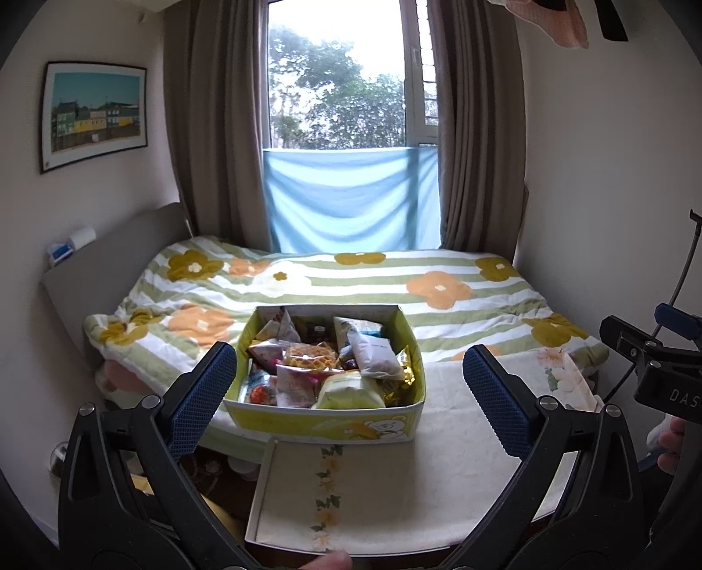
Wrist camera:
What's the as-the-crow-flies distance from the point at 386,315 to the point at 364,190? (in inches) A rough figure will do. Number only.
45

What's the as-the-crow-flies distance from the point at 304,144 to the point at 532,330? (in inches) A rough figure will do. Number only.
62

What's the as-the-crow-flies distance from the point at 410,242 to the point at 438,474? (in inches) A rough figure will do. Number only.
58

